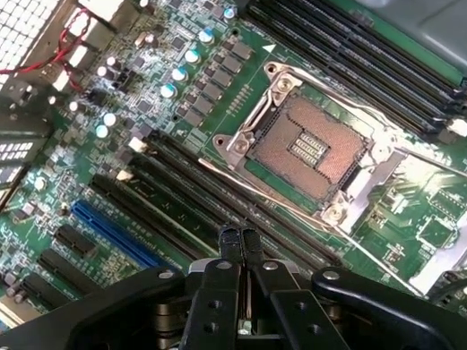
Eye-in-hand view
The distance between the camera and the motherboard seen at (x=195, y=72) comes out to 22.5cm.
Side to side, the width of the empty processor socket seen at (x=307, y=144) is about 5.8cm.
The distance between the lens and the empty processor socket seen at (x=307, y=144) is 21.7cm.
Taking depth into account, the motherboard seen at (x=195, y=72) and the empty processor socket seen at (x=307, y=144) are 8.3cm apart.
